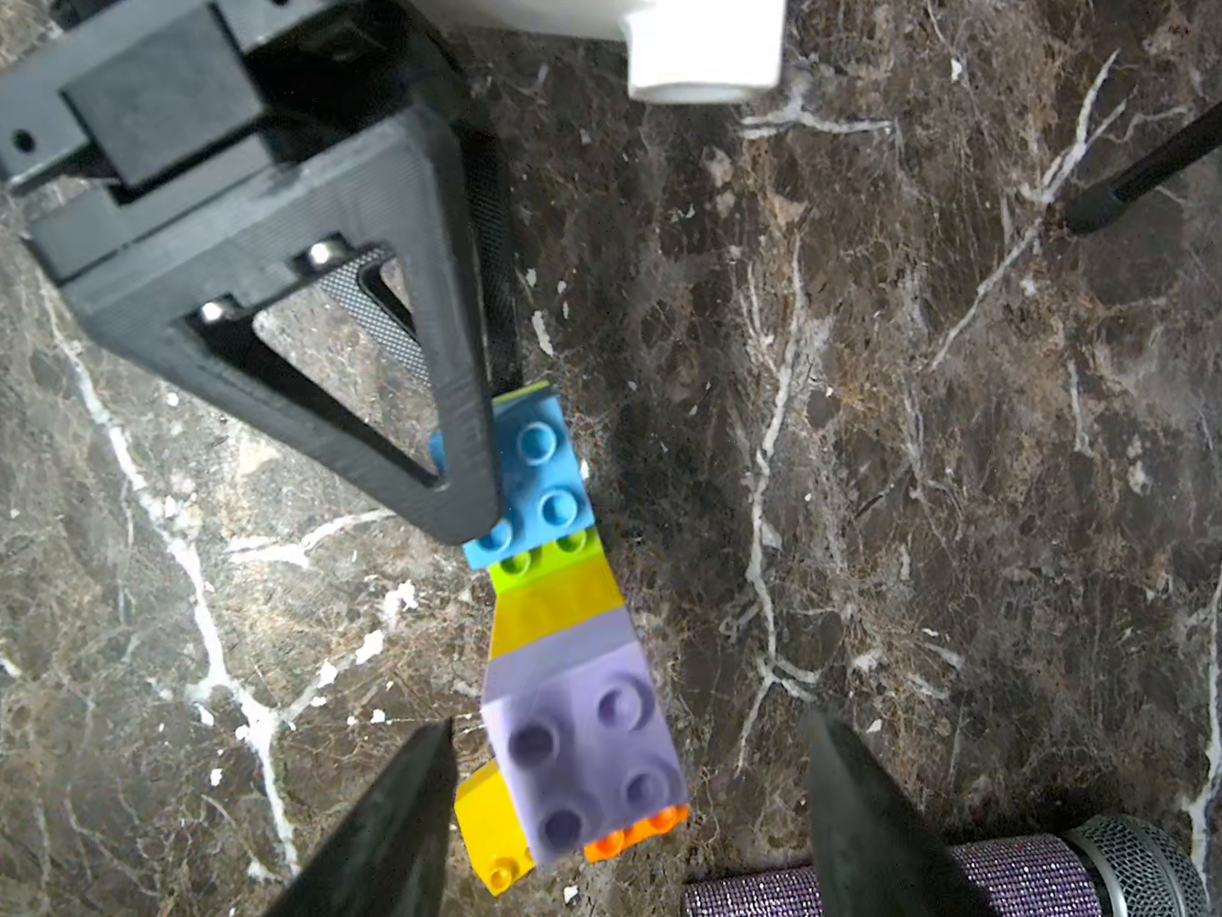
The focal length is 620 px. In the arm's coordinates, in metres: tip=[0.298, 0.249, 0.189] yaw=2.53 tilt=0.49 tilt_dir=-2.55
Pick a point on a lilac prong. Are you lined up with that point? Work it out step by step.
Lilac prong: pixel (588, 731)
Spot straight below the gripper: (599, 677)
Gap right in the picture ≈ -0.003 m
Gap up in the picture ≈ -0.010 m
Picture right, in the arm's axes = (cos(yaw), sin(yaw)) = (cos(2.53), sin(2.53)) = (-0.819, 0.574)
Picture up, in the arm's axes = (-sin(yaw), cos(yaw)) = (-0.574, -0.819)
Move = gap right · picture right + gap up · picture up = -0.003 · (-0.819, 0.574) + (-0.010) · (-0.574, -0.819) = (0.008, 0.006) m
New position = tip + move = (0.298, 0.249) + (0.008, 0.006) = (0.306, 0.255) m
Length of the move = √(0.008² + 0.006²) = 0.010 m
Lined up (within 0.02 m)? 0.010 < 0.02, so yes
